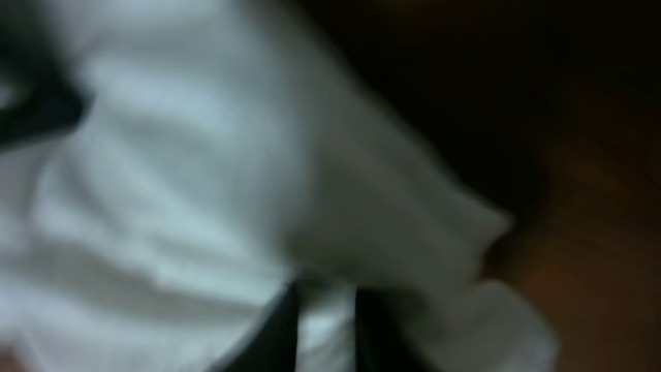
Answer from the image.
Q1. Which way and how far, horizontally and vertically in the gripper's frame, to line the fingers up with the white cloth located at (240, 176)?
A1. left: 32 millimeters, then up: 23 millimeters

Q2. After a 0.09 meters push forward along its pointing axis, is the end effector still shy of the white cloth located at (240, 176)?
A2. no

